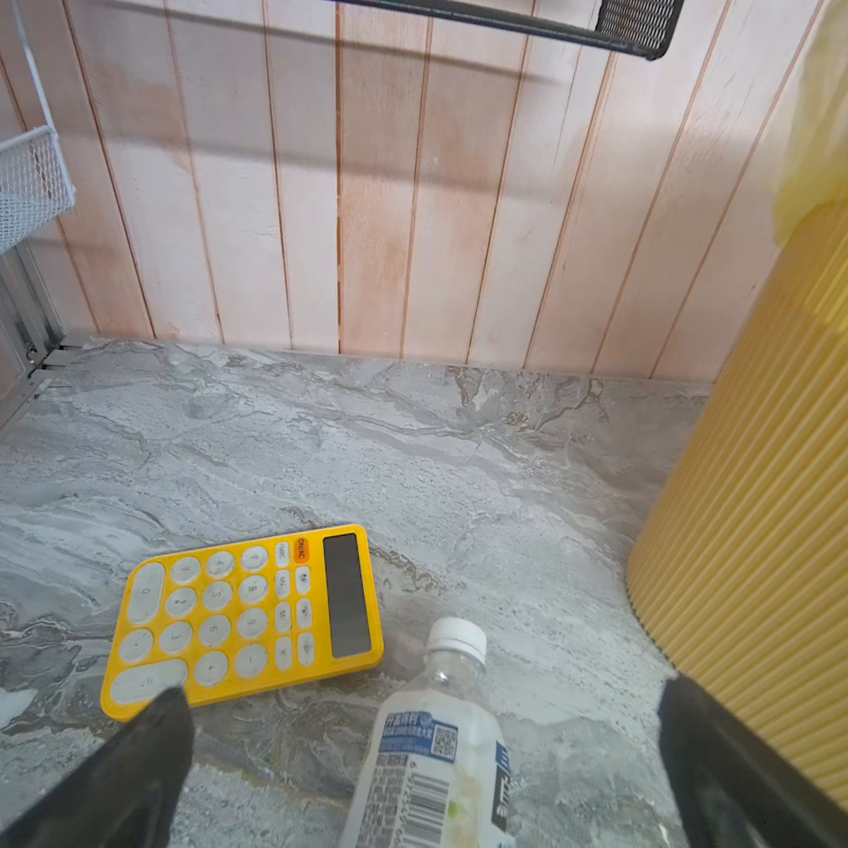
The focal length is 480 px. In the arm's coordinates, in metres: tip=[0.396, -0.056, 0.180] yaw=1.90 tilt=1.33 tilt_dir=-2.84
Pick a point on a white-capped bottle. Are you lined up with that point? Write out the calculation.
White-capped bottle: at (437, 742)
Spot straight below the gripper: (396, 838)
Error right in the picture ≈ 0.015 m
Error up in the picture ≈ 0.029 m
Picture right, in the arm's axes = (cos(yaw), sin(yaw)) = (cos(1.90), sin(1.90)) = (-0.323, 0.946)
Picture up, in the arm's axes = (-sin(yaw), cos(yaw)) = (-0.946, -0.323)
Move = error right * picture right + error up * picture up = 0.015 * (-0.323, 0.946) + 0.029 * (-0.946, -0.323) = (-0.032, 0.005) m
Target = tip + move = (0.396, -0.056) + (-0.032, 0.005) = (0.364, -0.051) m
Length of the move = sqrt((-0.032)^2 + 0.005^2) = 0.032 m
Lined up (within 0.02 m)? 0.032 >= 0.02, so no
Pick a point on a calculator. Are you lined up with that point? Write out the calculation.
Calculator: at (238, 623)
Spot straight below the gripper: (396, 838)
Error right in the picture ≈ -0.088 m
Error up in the picture ≈ 0.092 m
Picture right, in the arm's axes = (cos(yaw), sin(yaw)) = (cos(1.90), sin(1.90)) = (-0.323, 0.946)
Picture up, in the arm's axes = (-sin(yaw), cos(yaw)) = (-0.946, -0.323)
Move = error right * picture right + error up * picture up = -0.088 * (-0.323, 0.946) + 0.092 * (-0.946, -0.323) = (-0.059, -0.113) m
Target = tip + move = (0.396, -0.056) + (-0.059, -0.113) = (0.337, -0.169) m
Length of the move = sqrt((-0.059)^2 + (-0.113)^2) = 0.127 m
Lined up (within 0.02 m)? 0.127 >= 0.02, so no
